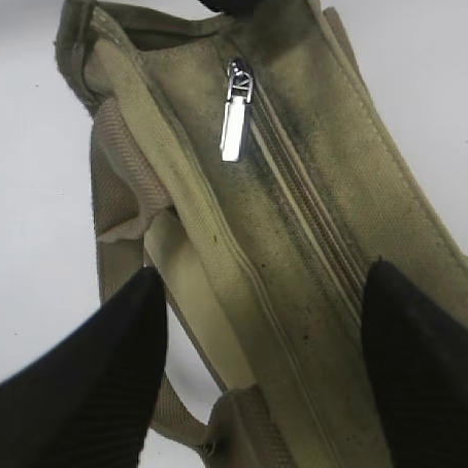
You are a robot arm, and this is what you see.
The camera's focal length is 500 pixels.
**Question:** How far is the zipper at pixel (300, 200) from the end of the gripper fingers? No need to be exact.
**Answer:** 7 cm.

